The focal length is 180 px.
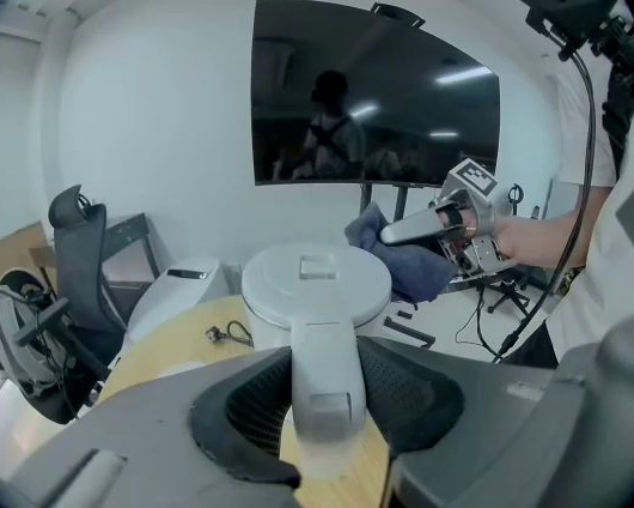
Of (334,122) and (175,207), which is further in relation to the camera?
(175,207)

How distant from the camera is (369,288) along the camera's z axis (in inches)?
4.98

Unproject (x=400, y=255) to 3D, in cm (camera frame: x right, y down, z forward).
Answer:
(9.1, 0.2, 18.9)

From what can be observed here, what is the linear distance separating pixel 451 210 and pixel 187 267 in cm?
121.3

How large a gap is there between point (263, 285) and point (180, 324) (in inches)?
15.54

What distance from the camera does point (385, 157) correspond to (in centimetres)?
57.8

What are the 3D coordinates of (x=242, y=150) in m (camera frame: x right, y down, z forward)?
(-0.401, -0.554, 0.845)

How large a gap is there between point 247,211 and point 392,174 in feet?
2.608

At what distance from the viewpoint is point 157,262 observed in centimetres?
105.3

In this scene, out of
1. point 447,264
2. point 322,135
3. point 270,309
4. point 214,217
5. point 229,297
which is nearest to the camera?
point 270,309

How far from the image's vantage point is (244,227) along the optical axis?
103.6 centimetres

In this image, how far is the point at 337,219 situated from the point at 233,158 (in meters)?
0.697

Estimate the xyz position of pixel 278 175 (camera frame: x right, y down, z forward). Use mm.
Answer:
(-127, -256, 554)

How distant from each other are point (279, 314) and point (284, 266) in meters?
0.039

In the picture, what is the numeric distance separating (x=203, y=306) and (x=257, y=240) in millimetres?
702

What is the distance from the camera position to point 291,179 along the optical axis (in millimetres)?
566

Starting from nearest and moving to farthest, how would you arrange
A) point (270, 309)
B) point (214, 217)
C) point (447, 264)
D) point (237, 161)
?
point (270, 309)
point (447, 264)
point (237, 161)
point (214, 217)

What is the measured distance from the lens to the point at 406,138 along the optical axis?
55.1cm

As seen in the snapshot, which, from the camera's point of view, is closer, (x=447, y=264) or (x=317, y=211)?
(x=447, y=264)

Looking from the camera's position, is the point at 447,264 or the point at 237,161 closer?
the point at 447,264

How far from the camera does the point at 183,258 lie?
1067 mm

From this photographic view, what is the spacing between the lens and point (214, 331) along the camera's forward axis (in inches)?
12.73

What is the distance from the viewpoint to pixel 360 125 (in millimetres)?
517
